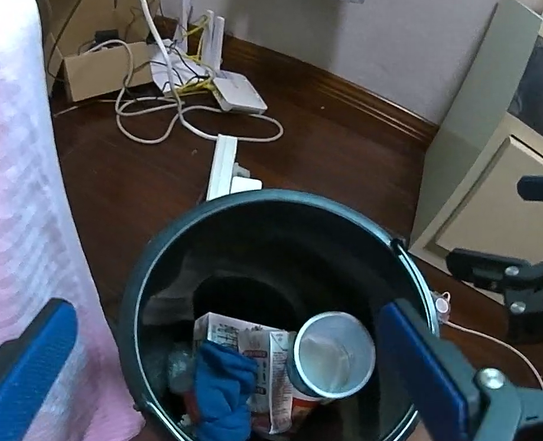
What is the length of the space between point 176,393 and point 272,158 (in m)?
0.478

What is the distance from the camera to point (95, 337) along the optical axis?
0.732 ft

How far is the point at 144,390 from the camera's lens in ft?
0.635

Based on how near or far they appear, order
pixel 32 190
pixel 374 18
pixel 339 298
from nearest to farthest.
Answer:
1. pixel 32 190
2. pixel 339 298
3. pixel 374 18

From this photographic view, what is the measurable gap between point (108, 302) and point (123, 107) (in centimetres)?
45.0

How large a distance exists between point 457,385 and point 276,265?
32.4 centimetres

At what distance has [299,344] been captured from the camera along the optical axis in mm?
340

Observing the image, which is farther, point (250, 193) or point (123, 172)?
point (123, 172)

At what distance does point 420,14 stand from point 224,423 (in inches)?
31.94

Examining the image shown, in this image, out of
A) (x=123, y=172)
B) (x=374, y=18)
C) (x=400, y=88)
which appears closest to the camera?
(x=123, y=172)

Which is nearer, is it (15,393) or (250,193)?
(15,393)

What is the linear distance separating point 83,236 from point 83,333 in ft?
1.144

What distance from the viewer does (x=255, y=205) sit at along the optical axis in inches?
12.24

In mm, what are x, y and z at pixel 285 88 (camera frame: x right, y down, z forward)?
(41, -332, 876)

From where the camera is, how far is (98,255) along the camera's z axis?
0.500 metres

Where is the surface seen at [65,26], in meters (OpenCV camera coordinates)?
(-0.521, -0.503, 0.727)

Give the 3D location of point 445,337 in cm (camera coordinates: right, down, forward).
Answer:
(30.2, 20.1, 54.8)

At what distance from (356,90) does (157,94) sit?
1.571 feet

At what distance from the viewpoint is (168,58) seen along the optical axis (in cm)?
77.9

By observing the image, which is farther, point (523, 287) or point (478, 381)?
point (523, 287)

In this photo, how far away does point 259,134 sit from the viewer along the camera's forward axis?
74.3 centimetres

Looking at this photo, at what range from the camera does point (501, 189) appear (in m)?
0.447

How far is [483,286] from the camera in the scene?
0.526 feet
